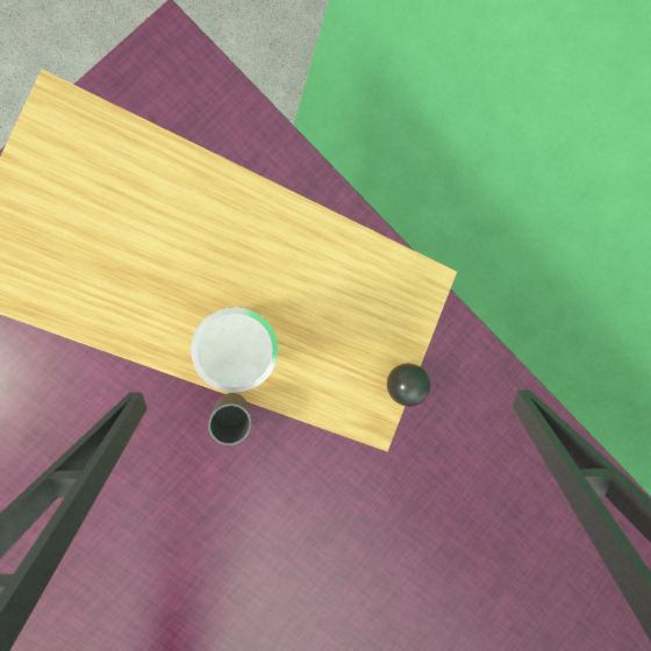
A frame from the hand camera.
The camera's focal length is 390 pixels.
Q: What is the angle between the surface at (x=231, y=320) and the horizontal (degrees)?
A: About 2 degrees.
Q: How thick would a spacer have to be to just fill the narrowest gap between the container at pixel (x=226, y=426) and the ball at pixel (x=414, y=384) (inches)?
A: About 5.3 inches.
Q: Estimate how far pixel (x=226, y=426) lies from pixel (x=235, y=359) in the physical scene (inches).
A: About 5.9 inches.
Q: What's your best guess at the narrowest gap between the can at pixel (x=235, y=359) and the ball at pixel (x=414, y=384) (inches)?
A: About 4.9 inches.
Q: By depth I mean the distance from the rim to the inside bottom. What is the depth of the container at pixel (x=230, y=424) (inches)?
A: About 1.8 inches.
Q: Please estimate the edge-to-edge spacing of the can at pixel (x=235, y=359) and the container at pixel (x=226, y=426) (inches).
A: About 1.0 inches.
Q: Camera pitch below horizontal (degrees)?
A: About 77 degrees.
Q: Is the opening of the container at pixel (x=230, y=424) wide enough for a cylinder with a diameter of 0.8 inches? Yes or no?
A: Yes.
